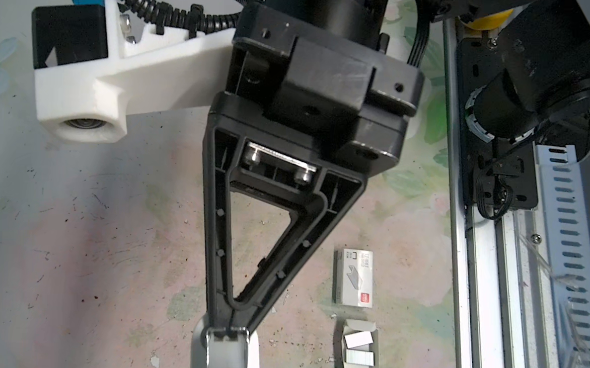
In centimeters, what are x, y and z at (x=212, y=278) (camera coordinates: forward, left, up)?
(12.9, 3.3, -3.5)

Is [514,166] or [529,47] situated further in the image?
[514,166]

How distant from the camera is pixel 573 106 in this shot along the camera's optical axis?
12.94 inches

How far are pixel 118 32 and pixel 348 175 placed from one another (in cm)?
10.8

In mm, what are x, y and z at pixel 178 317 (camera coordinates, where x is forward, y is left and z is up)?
(346, 128, -138)

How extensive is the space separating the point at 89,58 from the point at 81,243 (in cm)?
30.8

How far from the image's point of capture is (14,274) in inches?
13.34

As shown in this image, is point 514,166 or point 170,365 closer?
point 170,365

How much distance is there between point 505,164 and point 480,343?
17.7cm

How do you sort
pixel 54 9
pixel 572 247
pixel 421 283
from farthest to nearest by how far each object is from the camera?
pixel 572 247, pixel 421 283, pixel 54 9

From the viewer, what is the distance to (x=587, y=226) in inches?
16.60

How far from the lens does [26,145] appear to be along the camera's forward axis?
1.273ft

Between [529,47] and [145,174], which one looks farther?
[145,174]

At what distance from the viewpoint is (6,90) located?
40.8 centimetres

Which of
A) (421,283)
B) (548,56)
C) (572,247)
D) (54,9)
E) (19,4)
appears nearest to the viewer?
(54,9)

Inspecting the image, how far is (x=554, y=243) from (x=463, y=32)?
0.250m

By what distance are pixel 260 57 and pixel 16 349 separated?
0.412 metres

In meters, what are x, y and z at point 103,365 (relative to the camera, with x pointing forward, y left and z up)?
(0.323, 0.205, -0.183)

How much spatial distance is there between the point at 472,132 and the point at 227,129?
0.382 m

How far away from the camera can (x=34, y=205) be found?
0.366m

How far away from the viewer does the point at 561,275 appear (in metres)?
0.402

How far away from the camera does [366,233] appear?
397 mm

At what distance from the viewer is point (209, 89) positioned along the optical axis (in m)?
0.148
